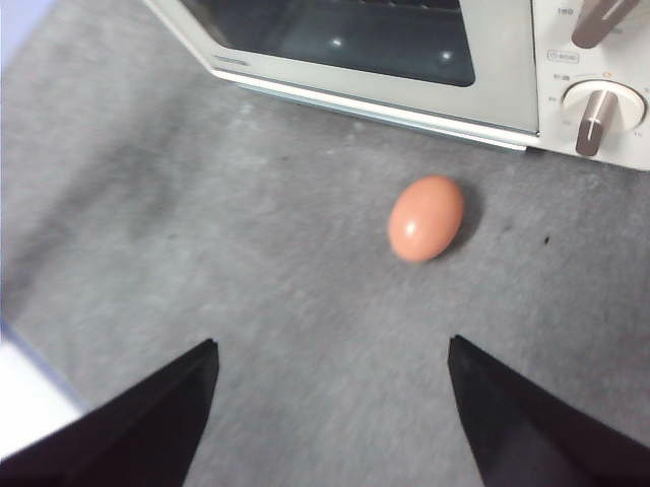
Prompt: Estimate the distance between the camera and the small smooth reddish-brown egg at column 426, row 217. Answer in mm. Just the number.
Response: 283

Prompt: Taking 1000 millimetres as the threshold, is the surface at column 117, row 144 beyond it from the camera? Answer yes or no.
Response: no

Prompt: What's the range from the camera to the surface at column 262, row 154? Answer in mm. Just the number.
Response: 407

